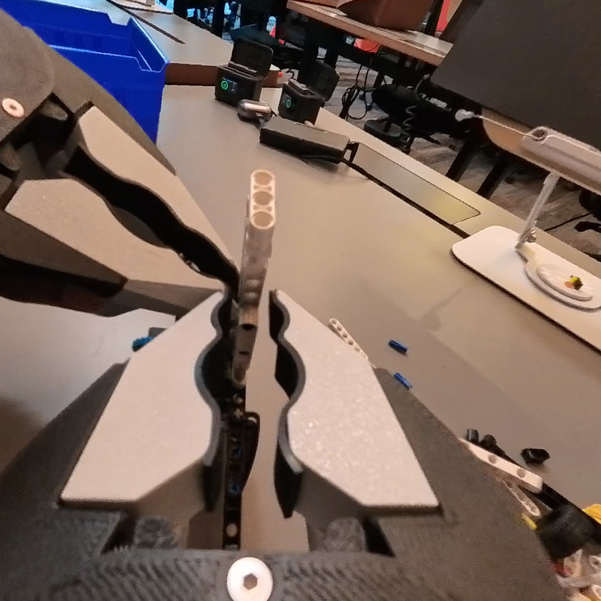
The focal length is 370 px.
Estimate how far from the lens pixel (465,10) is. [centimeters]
approx. 231.0 centimeters
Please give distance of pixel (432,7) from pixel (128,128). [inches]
approx. 137.0 inches
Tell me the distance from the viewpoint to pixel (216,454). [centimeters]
approx. 6.9 centimeters
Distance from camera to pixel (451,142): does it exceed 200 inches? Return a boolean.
false
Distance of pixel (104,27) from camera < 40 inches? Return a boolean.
true
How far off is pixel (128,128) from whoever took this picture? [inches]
approx. 5.9 inches
